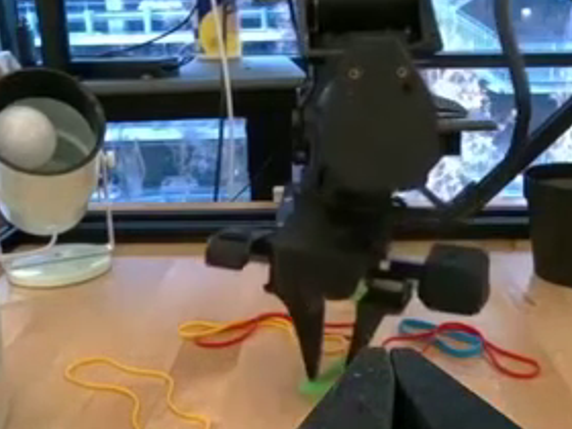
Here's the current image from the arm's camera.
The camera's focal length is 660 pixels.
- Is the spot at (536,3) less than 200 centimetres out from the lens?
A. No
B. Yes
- A
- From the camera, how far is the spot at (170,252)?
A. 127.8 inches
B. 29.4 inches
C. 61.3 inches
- B
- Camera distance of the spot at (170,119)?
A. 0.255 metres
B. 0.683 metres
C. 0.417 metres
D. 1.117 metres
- D
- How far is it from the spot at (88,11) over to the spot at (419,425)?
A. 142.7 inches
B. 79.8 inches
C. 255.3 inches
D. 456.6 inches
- A
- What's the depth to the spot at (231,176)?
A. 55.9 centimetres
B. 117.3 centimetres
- B
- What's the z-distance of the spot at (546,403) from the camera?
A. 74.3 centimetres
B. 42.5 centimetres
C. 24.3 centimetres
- B
